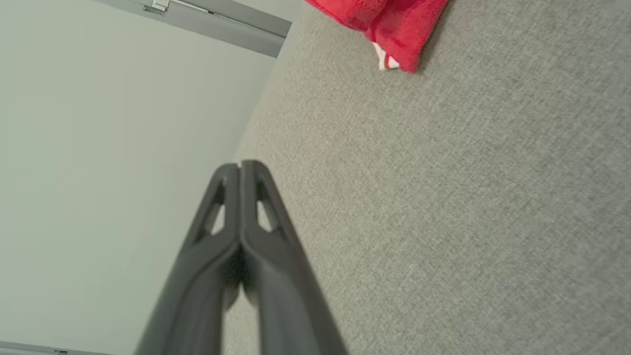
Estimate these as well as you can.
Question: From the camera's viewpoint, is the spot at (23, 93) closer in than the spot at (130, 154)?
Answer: Yes

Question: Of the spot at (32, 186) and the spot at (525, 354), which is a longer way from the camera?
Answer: The spot at (32, 186)

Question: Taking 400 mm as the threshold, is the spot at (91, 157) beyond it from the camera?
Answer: Yes

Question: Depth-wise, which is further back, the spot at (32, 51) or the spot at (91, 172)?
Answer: The spot at (91, 172)

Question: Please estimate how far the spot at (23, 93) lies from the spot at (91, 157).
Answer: Approx. 155 mm

